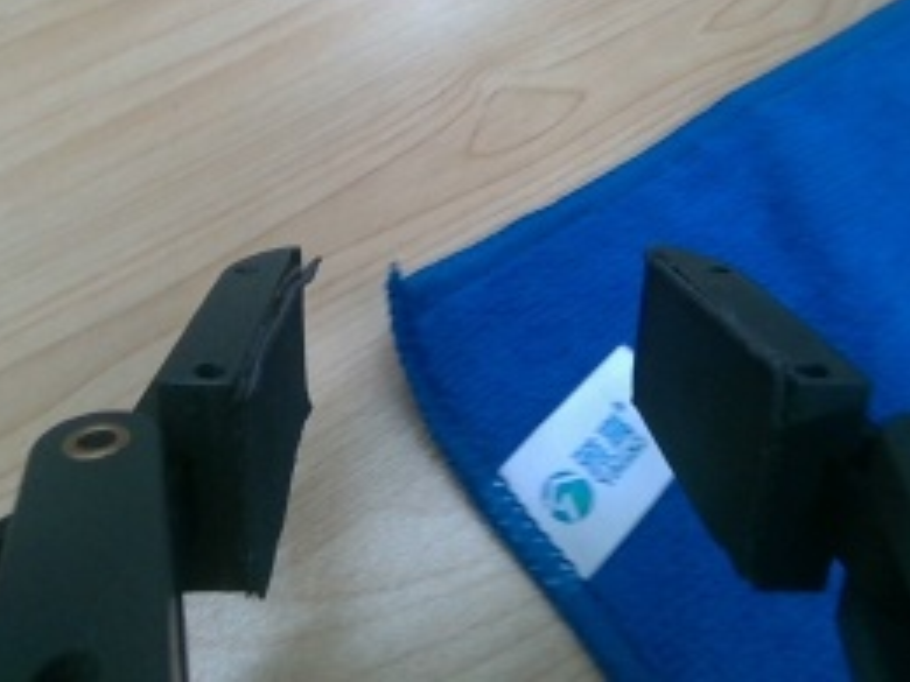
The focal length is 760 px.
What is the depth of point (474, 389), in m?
0.134
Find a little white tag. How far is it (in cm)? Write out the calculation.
Pixel: (586, 473)
Endpoints: (554, 410), (648, 504)
Apparent size = √((648 − 554)² + (504 − 410)²) = 133 px
Physical size ≈ 2.1 cm
Distance = focal length × physical size ÷ apparent size = 760 × 2.1 ÷ 133 = 12.0 cm
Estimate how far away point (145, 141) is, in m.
0.163
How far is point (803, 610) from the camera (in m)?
0.101
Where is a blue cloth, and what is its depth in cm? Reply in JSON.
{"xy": [904, 180], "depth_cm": 15.5}
